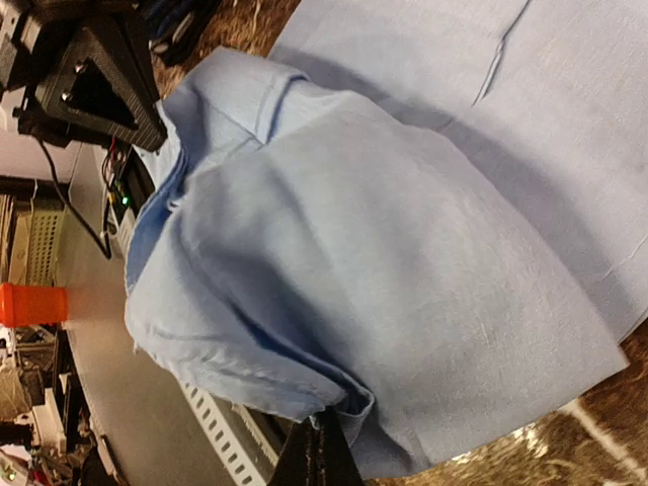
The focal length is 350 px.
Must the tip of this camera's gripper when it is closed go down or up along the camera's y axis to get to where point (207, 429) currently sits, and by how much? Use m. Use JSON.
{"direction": "down", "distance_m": 0.105}

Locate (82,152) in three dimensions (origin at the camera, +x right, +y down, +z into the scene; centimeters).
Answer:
(-45.4, -17.8, 55.8)

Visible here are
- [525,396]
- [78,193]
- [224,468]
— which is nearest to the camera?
[525,396]

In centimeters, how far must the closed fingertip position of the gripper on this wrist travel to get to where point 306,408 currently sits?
0.5

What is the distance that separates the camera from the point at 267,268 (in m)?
0.118

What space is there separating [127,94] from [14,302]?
24.29 inches

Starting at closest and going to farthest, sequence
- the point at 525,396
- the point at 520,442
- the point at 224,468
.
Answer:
the point at 525,396 → the point at 520,442 → the point at 224,468

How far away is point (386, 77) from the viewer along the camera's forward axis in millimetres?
169

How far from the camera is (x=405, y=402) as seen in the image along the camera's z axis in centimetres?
10.1

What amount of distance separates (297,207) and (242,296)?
0.118ft

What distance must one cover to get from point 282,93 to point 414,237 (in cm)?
11.1

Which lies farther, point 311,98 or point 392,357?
point 311,98

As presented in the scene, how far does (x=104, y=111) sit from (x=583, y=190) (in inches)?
9.55

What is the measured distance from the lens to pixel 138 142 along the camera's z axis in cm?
17.3

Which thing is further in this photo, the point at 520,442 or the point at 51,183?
the point at 51,183

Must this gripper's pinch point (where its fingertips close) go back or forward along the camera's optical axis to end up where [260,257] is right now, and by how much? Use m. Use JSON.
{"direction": "forward", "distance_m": 0.025}

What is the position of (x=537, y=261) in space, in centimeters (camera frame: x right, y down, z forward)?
(6.7, 0.5, 9.0)

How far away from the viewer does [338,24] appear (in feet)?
0.621

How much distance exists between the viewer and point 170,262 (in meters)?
0.119

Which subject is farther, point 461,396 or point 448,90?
point 448,90

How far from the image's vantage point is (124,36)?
5.84 inches

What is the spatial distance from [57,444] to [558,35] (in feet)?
3.607

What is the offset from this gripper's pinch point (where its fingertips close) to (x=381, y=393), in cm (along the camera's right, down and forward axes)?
(2.1, -0.4, 1.0)

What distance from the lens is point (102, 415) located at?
44.2 centimetres

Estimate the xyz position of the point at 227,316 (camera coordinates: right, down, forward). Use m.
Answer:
(-0.029, 0.024, 0.111)

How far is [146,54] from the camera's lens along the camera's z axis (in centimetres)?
16.4

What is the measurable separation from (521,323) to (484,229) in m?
0.031
